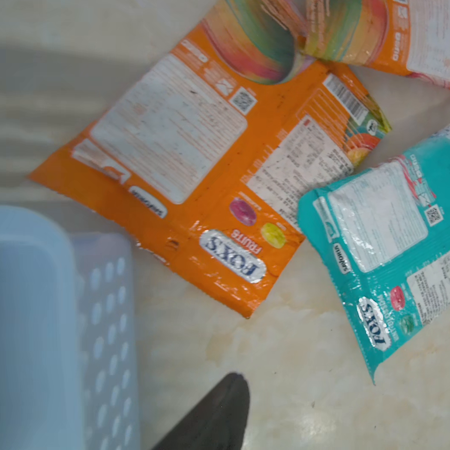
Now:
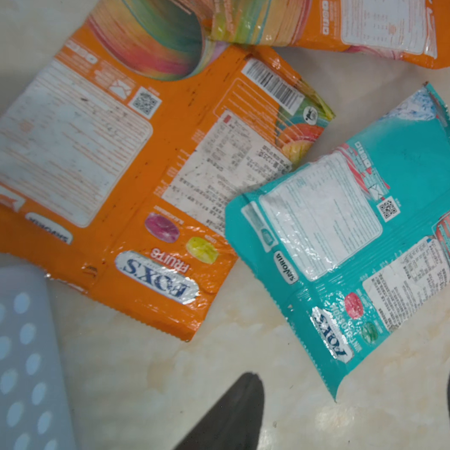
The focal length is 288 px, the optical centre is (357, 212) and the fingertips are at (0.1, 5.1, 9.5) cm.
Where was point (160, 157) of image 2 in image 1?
[249, 149]
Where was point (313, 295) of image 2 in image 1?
[364, 286]
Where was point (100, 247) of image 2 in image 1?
[189, 223]
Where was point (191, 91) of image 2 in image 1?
[281, 95]
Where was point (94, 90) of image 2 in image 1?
[203, 85]
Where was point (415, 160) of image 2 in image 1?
out of view
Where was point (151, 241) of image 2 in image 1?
[233, 223]
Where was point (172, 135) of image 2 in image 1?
[261, 131]
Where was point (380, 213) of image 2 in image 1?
[426, 218]
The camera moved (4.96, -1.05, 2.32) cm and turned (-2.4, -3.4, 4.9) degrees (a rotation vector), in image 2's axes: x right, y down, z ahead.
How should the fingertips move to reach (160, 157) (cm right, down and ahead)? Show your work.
Match in image 1: (249, 149)
Lens distortion: small
Without the rotation = (249, 149) rotated by (2.4, 3.4, -4.9) degrees = (262, 146)
Parallax in x = 262 - 160 = 102 px
Pixels from centre = 262 - 357 = -95 px
Depth = (focal length × move right - pixels from centre × move ahead) / parallax = (288 × 4.96 - (-95) × 2.32) / 102 = (1428.48 - (-220.4)) / 102 = 1648.88 / 102 = 16.2 cm
Right of the camera ≈ -11.1 cm
Down from the camera ≈ -2.9 cm
From the fingertips = (right, down, depth) - fingertips = (-11.1, -2.9, 16.2) - (0.1, 5.1, 9.5) = (-11.2, -8.0, 6.7) cm
Between the fingers? no
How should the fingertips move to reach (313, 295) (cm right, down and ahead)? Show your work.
Match in image 1: (364, 286)
Lens distortion: small
Without the rotation = (364, 286) rotated by (2.4, 3.4, -4.9) degrees = (387, 272)
Parallax in x = 387 - 313 = 74 px
Pixels from centre = 387 - 357 = 30 px
Depth = (focal length × move right - pixels from centre × move ahead) / parallax = (288 × 4.96 - 30 × 2.32) / 74 = (1428.48 - 69.6) / 74 = 1358.88 / 74 = 18.4 cm
Right of the camera ≈ -2.8 cm
Down from the camera ≈ 4.9 cm
From the fingertips = (right, down, depth) - fingertips = (-2.8, 4.9, 18.4) - (0.1, 5.1, 9.5) = (-2.9, -0.2, 8.9) cm
Between the fingers? no
